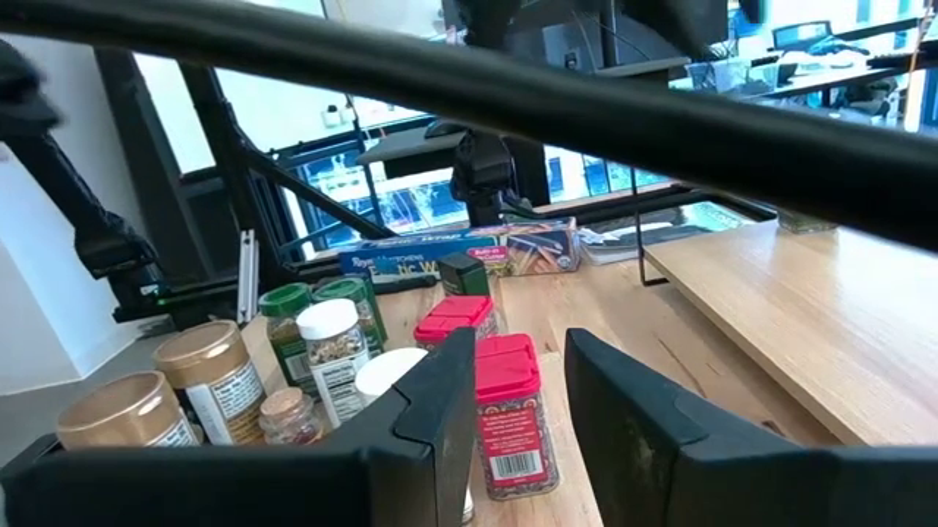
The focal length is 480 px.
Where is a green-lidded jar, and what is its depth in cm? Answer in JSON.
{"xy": [285, 300], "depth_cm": 40.8}
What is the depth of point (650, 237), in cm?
64.9
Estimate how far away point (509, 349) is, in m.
0.30
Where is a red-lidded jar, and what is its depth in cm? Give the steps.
Location: (516, 448)
Edge pixels: (494, 337), (525, 496)
Apparent span = sqrt((525 - 494)^2 + (496 - 337)^2) = 162 px
Actual span ≈ 9.9 cm
Distance from the camera = focal length * actual span / apparent span = 480 * 9.9 / 162 = 29.3 cm
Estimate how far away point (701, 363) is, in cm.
38.3
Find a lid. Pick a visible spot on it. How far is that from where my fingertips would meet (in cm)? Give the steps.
Where the fingertips would meet: at (524, 347), depth ≈ 10.9 cm
Lid: at (327, 319), depth ≈ 34.6 cm
Forward = object depth - fingertip depth = 34.6 - 10.9 = 23.7 cm
Right of the fingertips ≈ -12.0 cm
Down from the fingertips ≈ 2.0 cm
Distance = sqrt(forward^2 + right^2 + down^2) = sqrt(23.7^2 + (-12.0)^2 + 2.0^2) = 26.6 cm
